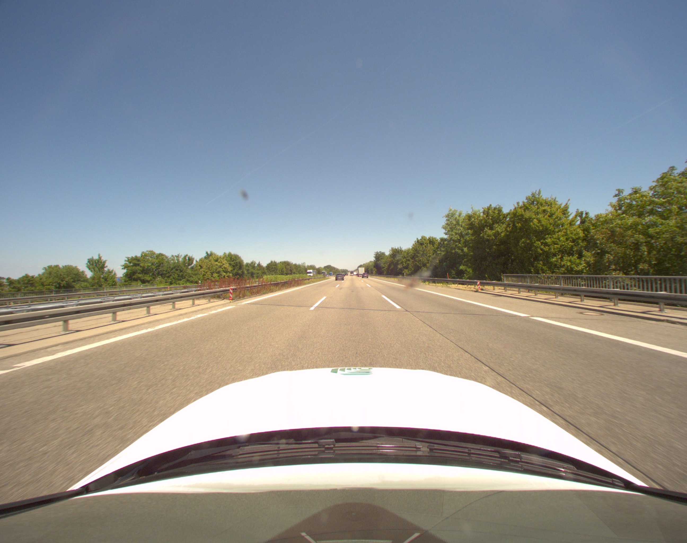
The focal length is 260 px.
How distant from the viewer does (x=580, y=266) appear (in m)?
15.6

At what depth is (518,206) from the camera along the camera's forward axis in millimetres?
20501

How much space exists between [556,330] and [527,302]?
6.09 m

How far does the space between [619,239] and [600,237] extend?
1.02 metres

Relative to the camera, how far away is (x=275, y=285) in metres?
23.5

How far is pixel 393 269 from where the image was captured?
7875 centimetres

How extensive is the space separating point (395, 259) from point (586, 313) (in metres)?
66.0

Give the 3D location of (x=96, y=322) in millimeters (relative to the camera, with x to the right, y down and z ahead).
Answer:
(-7775, 1595, 7935)

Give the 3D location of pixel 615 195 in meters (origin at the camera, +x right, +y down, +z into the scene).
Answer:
(16.14, -4.47, 15.54)

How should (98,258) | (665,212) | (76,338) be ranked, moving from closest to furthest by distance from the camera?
(76,338) < (665,212) < (98,258)

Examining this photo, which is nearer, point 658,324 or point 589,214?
point 658,324

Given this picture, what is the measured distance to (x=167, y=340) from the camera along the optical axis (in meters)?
5.84

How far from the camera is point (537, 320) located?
7538 mm

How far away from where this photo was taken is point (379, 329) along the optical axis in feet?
21.7

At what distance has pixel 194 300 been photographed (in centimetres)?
1408

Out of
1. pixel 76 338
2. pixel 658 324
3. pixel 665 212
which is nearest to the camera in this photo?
pixel 76 338

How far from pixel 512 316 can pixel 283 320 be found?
7344 millimetres

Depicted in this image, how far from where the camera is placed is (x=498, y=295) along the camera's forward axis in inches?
581

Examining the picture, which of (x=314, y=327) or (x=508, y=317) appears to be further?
(x=508, y=317)

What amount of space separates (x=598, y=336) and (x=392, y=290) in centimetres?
1488

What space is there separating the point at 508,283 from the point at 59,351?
18646 millimetres

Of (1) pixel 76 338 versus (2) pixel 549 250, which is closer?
(1) pixel 76 338

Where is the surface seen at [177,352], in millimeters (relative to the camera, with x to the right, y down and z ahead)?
(-3282, 1564, 4936)
